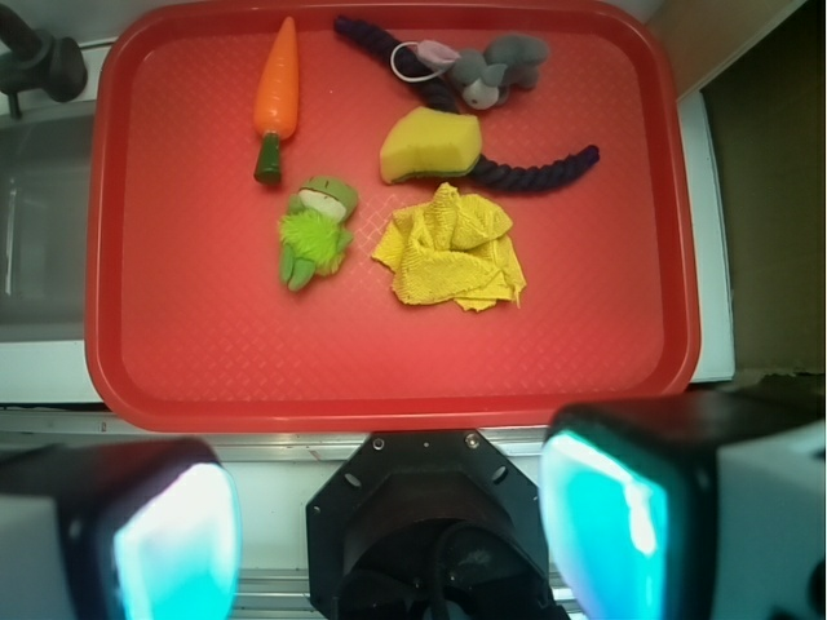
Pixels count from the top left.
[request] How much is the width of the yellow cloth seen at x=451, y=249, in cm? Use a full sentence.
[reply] The yellow cloth seen at x=451, y=249 is roughly 8.3 centimetres across.
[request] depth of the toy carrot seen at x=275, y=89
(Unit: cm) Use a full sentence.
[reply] In camera coordinates, the toy carrot seen at x=275, y=89 has a depth of 26.8 centimetres.
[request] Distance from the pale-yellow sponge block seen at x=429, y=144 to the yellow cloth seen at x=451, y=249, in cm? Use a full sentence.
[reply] A straight line from the yellow cloth seen at x=451, y=249 to the pale-yellow sponge block seen at x=429, y=144 would be 6.4 centimetres long.
